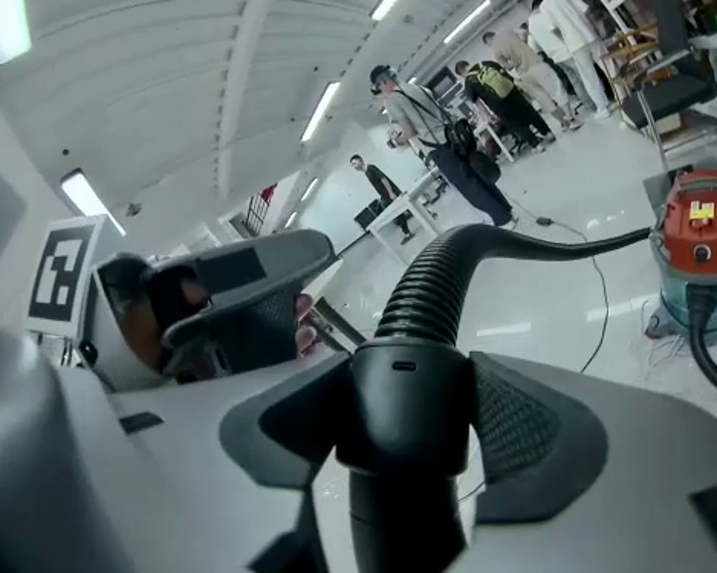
The actual distance between the spot at column 564, row 194 and the spot at column 303, row 113 is close to four hundred seventeen centimetres.
The depth of the spot at column 564, row 194 is one hundred twenty-seven centimetres.
distance from the spot at column 297, row 54 to the spot at column 370, row 321 is roughly three hundred thirty-five centimetres
Between the spot at column 297, row 54 and the spot at column 606, row 178, the nearer to the camera turns out to be the spot at column 606, row 178.
The distance from the spot at column 259, row 61 to the spot at column 265, row 281 is three hundred twelve centimetres.
Seen from the camera, the spot at column 259, row 61 lies at a depth of one hundred seventy-nine centimetres.
